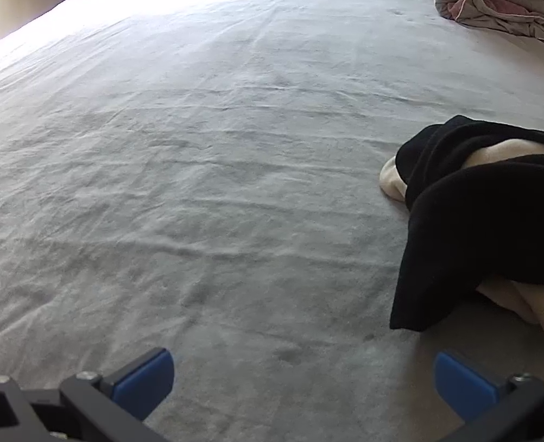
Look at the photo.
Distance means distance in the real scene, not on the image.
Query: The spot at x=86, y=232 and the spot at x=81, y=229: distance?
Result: 6 millimeters
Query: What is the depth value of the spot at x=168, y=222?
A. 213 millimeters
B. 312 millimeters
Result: B.
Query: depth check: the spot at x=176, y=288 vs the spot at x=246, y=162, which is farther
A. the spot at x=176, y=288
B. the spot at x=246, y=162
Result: B.
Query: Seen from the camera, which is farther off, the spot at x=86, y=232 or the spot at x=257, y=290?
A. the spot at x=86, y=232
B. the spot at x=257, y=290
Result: A.
